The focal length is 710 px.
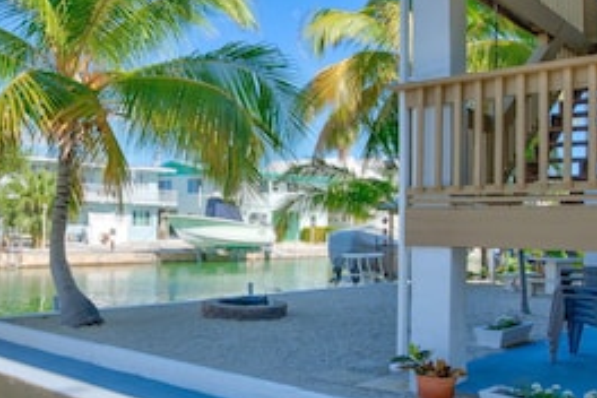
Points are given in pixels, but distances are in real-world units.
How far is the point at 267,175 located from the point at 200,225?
1007 inches

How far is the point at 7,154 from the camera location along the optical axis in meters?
7.66

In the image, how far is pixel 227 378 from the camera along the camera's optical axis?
576 cm

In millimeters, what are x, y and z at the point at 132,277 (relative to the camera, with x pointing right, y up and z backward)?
(-6108, -2858, -25387)

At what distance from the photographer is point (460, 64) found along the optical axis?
225 inches

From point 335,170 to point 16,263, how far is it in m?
15.1

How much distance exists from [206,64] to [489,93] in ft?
13.7

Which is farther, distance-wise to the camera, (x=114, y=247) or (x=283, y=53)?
(x=114, y=247)

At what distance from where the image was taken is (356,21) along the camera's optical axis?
44.4ft

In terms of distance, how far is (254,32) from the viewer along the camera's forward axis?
9585 millimetres

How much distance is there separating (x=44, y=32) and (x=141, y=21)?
4.03 feet

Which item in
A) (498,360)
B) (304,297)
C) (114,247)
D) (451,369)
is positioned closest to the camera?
(451,369)

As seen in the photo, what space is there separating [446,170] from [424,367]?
4.82ft

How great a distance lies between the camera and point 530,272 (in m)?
14.0

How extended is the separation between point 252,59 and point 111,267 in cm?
2117

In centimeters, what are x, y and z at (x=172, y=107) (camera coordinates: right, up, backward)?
(-139, 100, -768)

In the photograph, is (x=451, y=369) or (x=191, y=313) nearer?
(x=451, y=369)

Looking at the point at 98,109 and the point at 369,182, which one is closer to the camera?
the point at 98,109

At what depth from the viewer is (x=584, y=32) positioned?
336 inches

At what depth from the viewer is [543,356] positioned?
715cm

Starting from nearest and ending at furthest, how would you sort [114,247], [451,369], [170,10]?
1. [451,369]
2. [170,10]
3. [114,247]

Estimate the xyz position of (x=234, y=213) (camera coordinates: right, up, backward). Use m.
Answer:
(-3.62, -0.82, -38.69)

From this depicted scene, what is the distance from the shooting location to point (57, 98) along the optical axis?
7.57m
